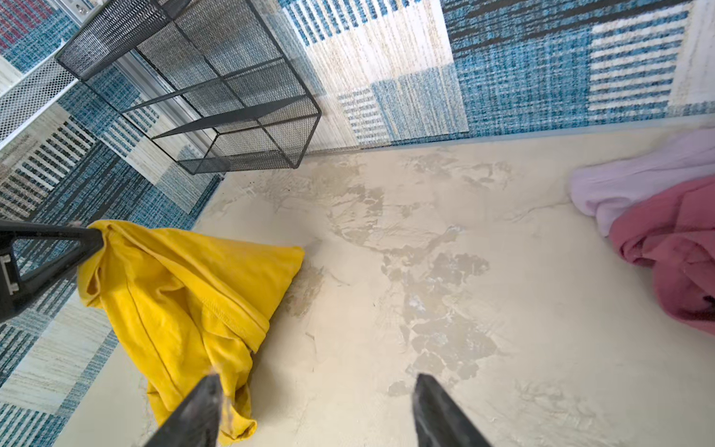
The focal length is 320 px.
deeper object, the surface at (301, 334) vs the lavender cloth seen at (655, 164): The surface at (301, 334)
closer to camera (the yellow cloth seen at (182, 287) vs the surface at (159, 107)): The yellow cloth seen at (182, 287)
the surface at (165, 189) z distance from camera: 73.7 cm
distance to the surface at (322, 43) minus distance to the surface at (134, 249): 20.5 cm
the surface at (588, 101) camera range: 43.3 cm
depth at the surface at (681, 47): 36.1 cm
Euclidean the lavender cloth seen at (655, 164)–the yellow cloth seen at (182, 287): 48.0 cm
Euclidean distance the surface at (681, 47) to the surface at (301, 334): 50.8 cm
